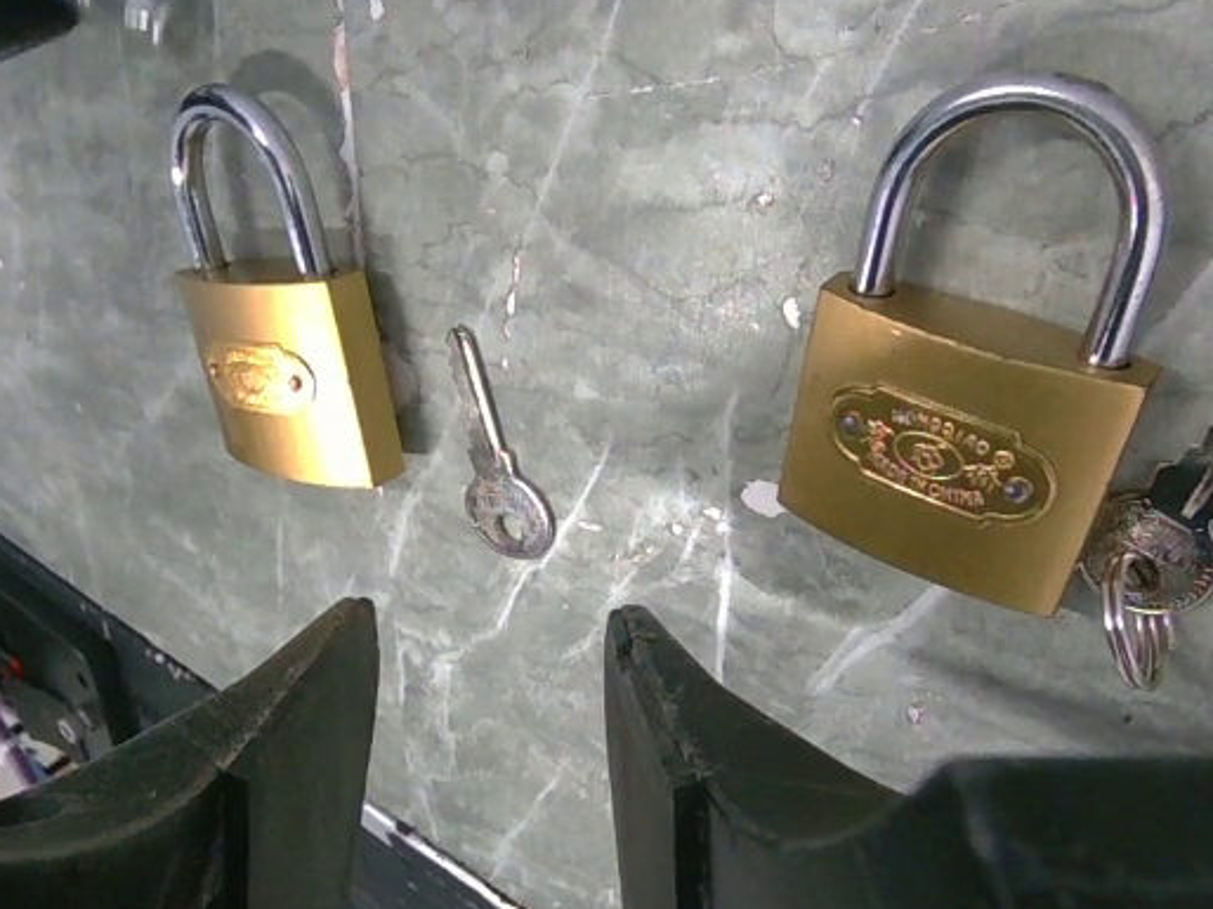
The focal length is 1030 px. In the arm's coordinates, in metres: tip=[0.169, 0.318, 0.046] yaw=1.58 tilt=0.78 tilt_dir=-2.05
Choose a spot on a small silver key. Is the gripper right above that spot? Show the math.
Small silver key: at (510, 515)
Going straight down, the gripper lands at: (631, 528)
Error right in the picture ~ -0.025 m
Error up in the picture ~ -0.007 m
Picture right, in the arm's axes = (cos(yaw), sin(yaw)) = (cos(1.58), sin(1.58)) = (-0.009, 1.000)
Picture up, in the arm's axes = (-sin(yaw), cos(yaw)) = (-1.000, -0.009)
Move = error right * picture right + error up * picture up = -0.025 * (-0.009, 1.000) + (-0.007) * (-1.000, -0.009) = (0.007, -0.025) m
New position = tip + move = (0.169, 0.318) + (0.007, -0.025) = (0.176, 0.293) m
Length of the move = sqrt(0.007**2 + (-0.025)**2) = 0.026 m
Lined up (within 0.02 m)? 0.026 >= 0.02, so no
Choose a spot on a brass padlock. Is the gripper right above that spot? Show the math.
Brass padlock: at (968, 409)
Going straight down, the gripper lands at: (631, 528)
Error right in the picture ~ 0.052 m
Error up in the picture ~ 0.043 m
Picture right, in the arm's axes = (cos(yaw), sin(yaw)) = (cos(1.58), sin(1.58)) = (-0.009, 1.000)
Picture up, in the arm's axes = (-sin(yaw), cos(yaw)) = (-1.000, -0.009)
Move = error right * picture right + error up * picture up = 0.052 * (-0.009, 1.000) + 0.043 * (-1.000, -0.009) = (-0.043, 0.052) m
New position = tip + move = (0.169, 0.318) + (-0.043, 0.052) = (0.126, 0.370) m
Length of the move = sqrt((-0.043)**2 + 0.052**2) = 0.067 m
Lined up (within 0.02 m)? 0.067 >= 0.02, so no
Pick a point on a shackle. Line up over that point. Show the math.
Shackle: at (1067, 97)
Going straight down, the gripper lands at: (631, 528)
Error right in the picture ~ 0.054 m
Error up in the picture ~ 0.075 m
Picture right, in the arm's axes = (cos(yaw), sin(yaw)) = (cos(1.58), sin(1.58)) = (-0.009, 1.000)
Picture up, in the arm's axes = (-sin(yaw), cos(yaw)) = (-1.000, -0.009)
Move = error right * picture right + error up * picture up = 0.054 * (-0.009, 1.000) + 0.075 * (-1.000, -0.009) = (-0.075, 0.053) m
New position = tip + move = (0.169, 0.318) + (-0.075, 0.053) = (0.094, 0.371) m
Length of the move = sqrt((-0.075)**2 + 0.053**2) = 0.092 m
Lined up before moving (within 0.02 m)? 0.092 >= 0.02, so no
